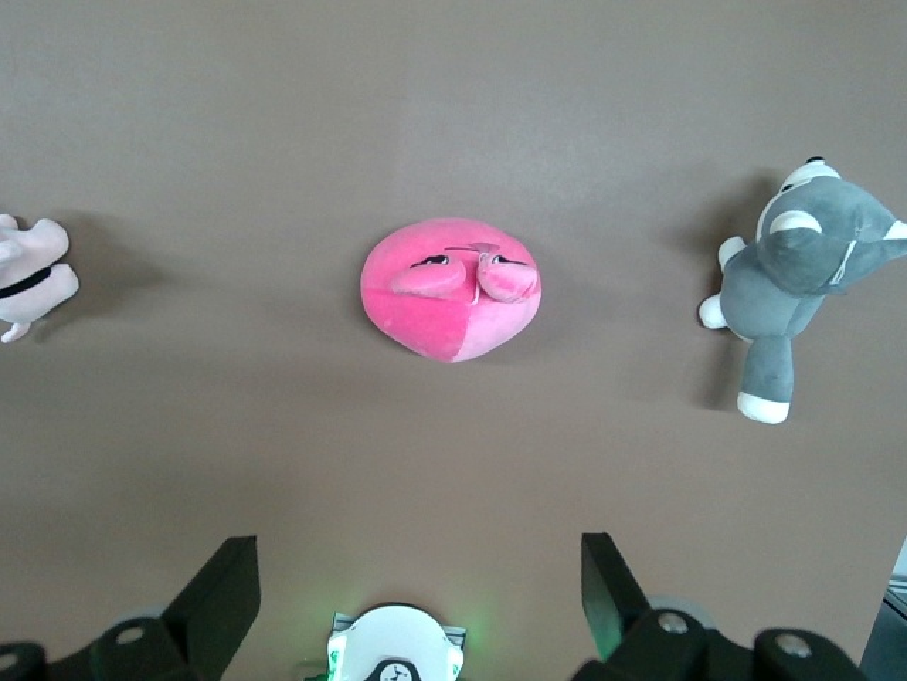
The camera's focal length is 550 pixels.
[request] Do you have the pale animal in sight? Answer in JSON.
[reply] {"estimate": true}
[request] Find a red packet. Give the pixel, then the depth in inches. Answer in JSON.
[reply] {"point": null, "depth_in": null}
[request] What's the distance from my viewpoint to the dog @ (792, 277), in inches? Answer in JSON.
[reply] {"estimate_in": 21.3}
